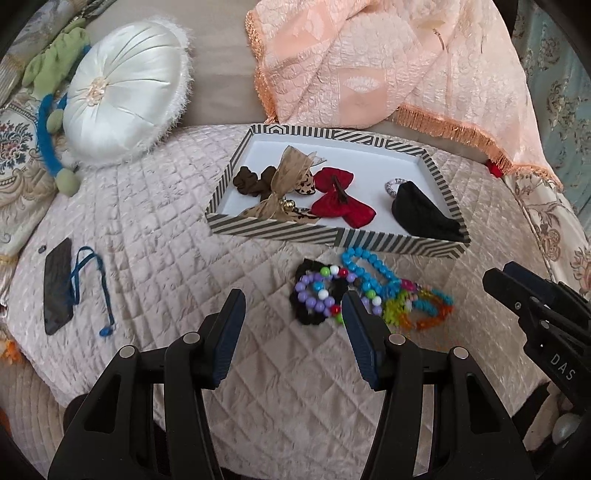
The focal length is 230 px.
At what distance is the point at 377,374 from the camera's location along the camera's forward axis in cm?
6.3

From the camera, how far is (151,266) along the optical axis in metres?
0.235

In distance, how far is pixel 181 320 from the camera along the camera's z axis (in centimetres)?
19.8

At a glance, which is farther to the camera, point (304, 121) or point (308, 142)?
point (304, 121)

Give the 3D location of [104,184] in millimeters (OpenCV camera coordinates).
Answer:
(-381, -116, 333)

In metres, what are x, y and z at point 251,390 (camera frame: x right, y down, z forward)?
(-0.036, 0.128, 0.164)

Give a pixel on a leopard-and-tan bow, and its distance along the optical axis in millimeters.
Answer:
[292,177], 245 millimeters

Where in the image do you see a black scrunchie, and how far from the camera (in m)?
[314, 314], 0.201 m

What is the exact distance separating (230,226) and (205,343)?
0.619 ft

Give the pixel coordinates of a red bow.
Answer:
(340, 198)

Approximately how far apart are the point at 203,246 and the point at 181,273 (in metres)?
0.043

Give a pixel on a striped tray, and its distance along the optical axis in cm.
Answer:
(332, 235), 24.1 cm

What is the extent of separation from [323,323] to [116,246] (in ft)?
0.929

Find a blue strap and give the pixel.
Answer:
(76, 271)

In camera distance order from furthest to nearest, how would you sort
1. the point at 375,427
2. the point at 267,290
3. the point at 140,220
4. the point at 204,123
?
the point at 204,123
the point at 140,220
the point at 267,290
the point at 375,427

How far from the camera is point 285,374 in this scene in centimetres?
17.4

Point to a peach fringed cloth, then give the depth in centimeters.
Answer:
(388, 67), 32.9 centimeters

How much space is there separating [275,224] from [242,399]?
6.86 inches

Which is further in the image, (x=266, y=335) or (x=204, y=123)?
(x=204, y=123)

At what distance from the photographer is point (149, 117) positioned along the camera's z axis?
334 millimetres

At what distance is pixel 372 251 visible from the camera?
0.257 meters

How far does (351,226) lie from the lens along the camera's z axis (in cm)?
27.5

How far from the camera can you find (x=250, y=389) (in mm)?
165
